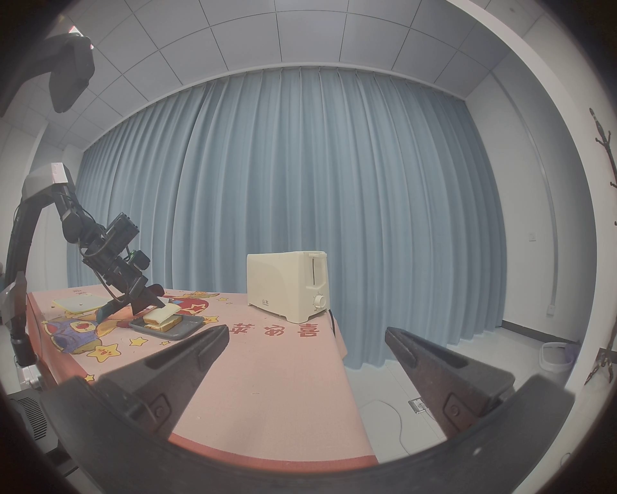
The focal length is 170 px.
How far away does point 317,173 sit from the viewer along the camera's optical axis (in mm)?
1176

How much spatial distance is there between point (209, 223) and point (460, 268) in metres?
2.128

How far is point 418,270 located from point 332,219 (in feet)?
2.535

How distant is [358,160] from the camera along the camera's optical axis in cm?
118.0

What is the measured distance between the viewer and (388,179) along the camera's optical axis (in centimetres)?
117.3

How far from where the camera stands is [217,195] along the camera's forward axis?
1171 mm

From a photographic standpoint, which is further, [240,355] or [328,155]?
[328,155]

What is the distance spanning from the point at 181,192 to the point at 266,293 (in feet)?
4.287

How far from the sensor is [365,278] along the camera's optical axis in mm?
1137

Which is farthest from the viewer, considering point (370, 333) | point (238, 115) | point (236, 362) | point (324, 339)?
point (238, 115)

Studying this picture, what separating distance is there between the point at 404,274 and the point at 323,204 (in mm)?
791

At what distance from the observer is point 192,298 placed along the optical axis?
0.524 metres

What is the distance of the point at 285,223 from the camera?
3.826 feet

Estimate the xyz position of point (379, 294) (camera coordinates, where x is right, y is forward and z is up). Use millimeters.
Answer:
(513, 1125, -336)

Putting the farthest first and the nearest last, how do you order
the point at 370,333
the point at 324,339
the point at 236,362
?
the point at 370,333, the point at 324,339, the point at 236,362

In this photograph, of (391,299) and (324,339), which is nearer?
(324,339)

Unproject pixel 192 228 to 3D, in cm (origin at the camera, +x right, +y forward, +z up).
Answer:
(-92.6, 116.9, 15.2)

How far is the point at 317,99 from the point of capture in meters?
1.214

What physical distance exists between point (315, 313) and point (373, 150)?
1.320 metres

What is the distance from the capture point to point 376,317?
111.4cm

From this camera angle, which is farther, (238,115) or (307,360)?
(238,115)

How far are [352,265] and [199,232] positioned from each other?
3.853ft

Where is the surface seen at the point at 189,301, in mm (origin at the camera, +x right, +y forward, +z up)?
(-410, 490, -188)
